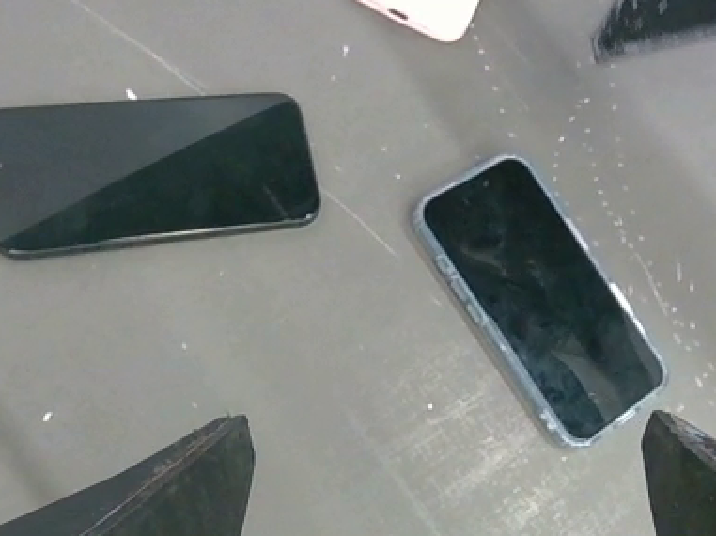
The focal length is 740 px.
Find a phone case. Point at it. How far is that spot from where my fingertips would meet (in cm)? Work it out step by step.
Where the fingertips would meet: at (444, 434), depth ≈ 14.9 cm
Phone case: at (515, 371), depth ≈ 37.1 cm
Ahead = object depth − fingertip depth = 37.1 − 14.9 = 22.2 cm
Right of the fingertips ≈ 3.7 cm
Down from the fingertips ≈ -0.3 cm
Total distance = √(ahead² + right² + down²) = √(22.2² + 3.7² + (-0.3)²) = 22.5 cm
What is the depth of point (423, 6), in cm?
40.7
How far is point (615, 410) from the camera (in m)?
0.38
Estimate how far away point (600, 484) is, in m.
0.37
